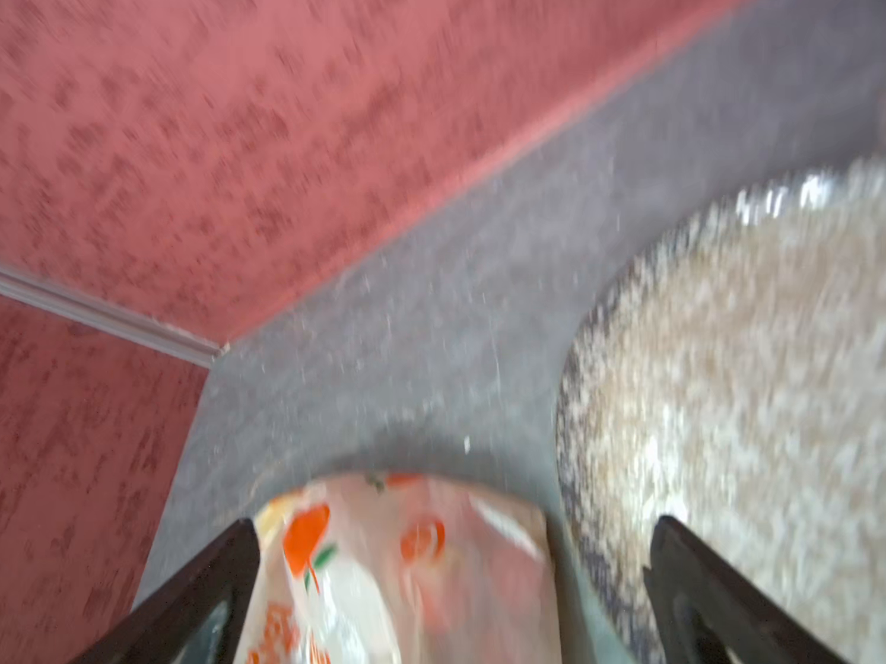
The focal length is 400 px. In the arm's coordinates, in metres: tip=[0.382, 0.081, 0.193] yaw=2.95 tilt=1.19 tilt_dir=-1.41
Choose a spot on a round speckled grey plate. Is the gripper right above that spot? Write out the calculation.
Round speckled grey plate: at (698, 235)
Where the gripper would land: (676, 581)
Gap right in the picture ~ 0.068 m
Gap up in the picture ~ 0.173 m
Picture right, in the arm's axes = (cos(yaw), sin(yaw)) = (cos(2.95), sin(2.95)) = (-0.982, 0.190)
Picture up, in the arm's axes = (-sin(yaw), cos(yaw)) = (-0.190, -0.982)
Move = gap right * picture right + gap up * picture up = 0.068 * (-0.982, 0.190) + 0.173 * (-0.190, -0.982) = (-0.100, -0.157) m
Goal = tip + move = (0.382, 0.081) + (-0.100, -0.157) = (0.282, -0.076) m
Distance to move = sqrt((-0.100)**2 + (-0.157)**2) = 0.186 m
Lined up (within 0.02 m)? 0.186 >= 0.02, so no
